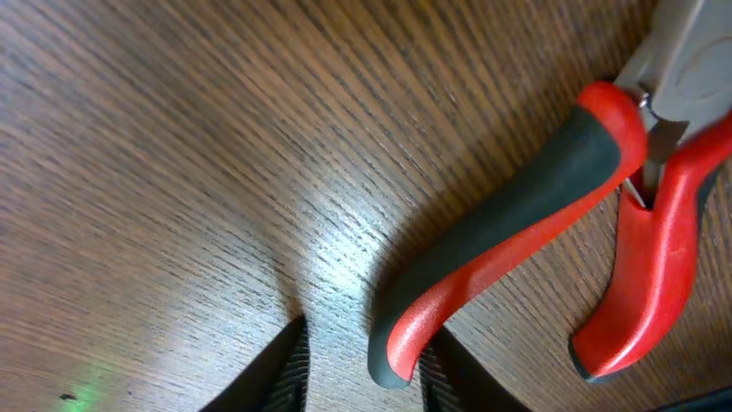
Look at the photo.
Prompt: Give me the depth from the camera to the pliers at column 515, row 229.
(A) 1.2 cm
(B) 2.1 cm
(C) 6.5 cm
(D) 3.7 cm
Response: (C)

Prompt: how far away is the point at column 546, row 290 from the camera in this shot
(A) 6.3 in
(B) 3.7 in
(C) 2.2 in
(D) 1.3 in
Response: (B)

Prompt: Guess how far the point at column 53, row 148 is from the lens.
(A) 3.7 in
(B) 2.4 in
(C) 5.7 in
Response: (B)

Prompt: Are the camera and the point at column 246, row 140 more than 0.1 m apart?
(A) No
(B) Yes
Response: (A)

